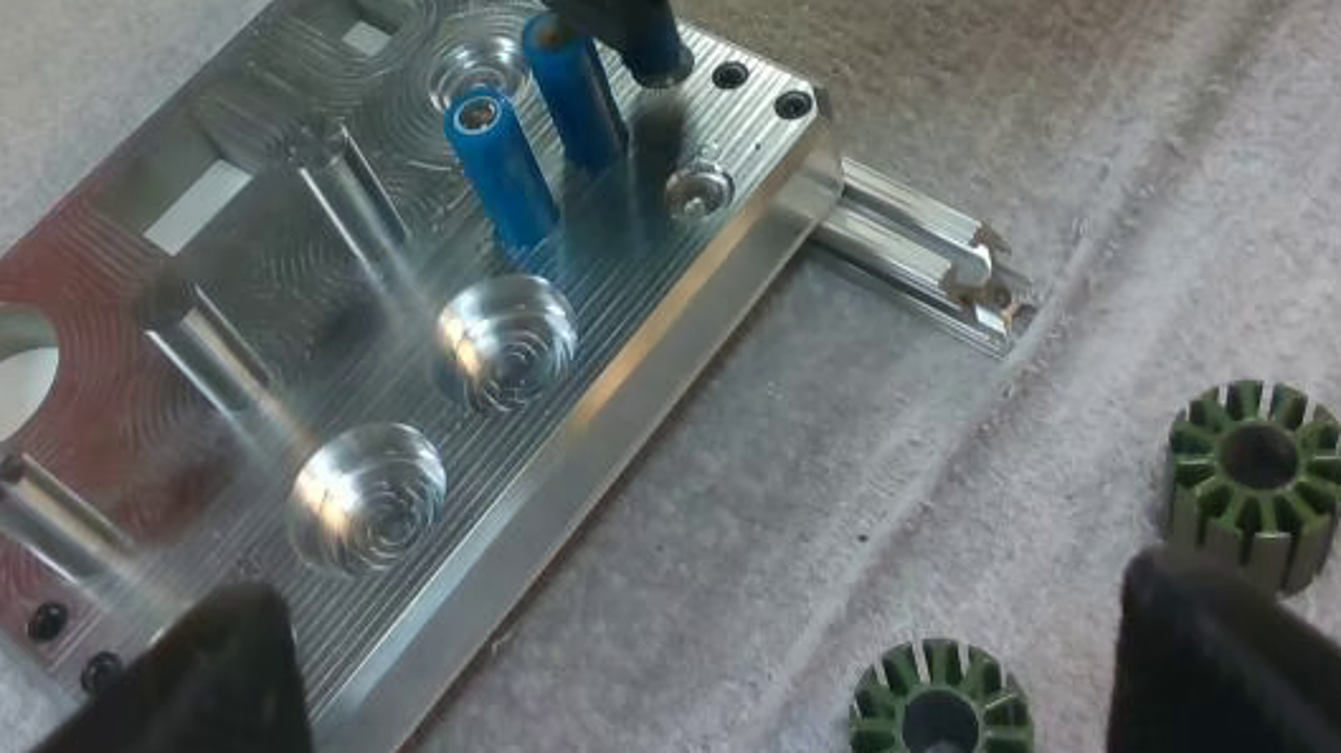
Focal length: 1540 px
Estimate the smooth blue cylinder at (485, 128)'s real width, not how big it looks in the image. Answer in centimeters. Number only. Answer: 1.8
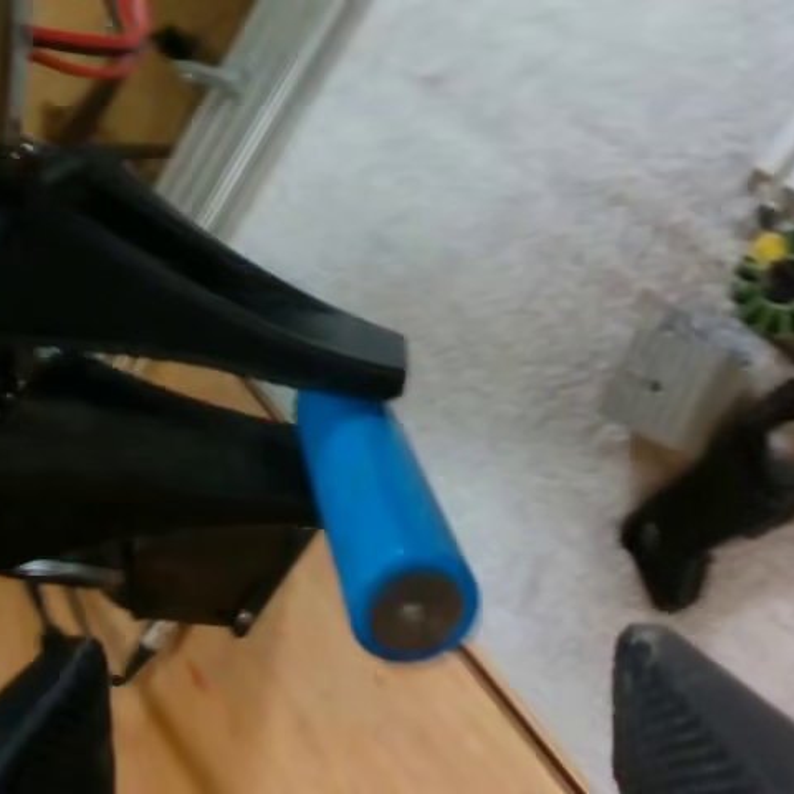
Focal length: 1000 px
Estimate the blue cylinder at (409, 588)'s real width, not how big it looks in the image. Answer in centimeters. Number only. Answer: 1.7
